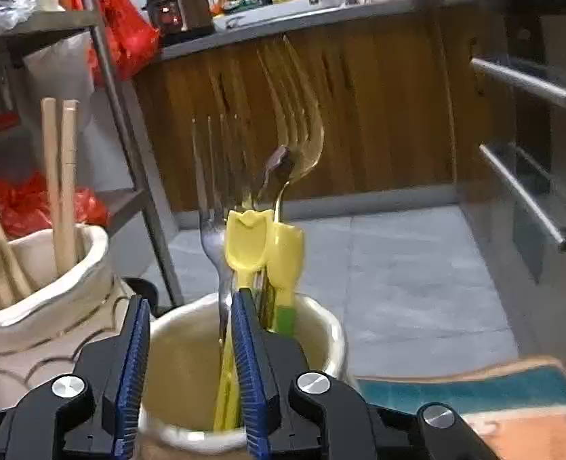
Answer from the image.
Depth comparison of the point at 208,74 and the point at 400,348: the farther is the point at 208,74.
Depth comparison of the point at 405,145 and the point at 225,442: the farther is the point at 405,145.
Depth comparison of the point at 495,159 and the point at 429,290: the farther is the point at 429,290.
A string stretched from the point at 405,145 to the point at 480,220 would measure 43.1 cm.
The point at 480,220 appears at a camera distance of 121.6 cm.
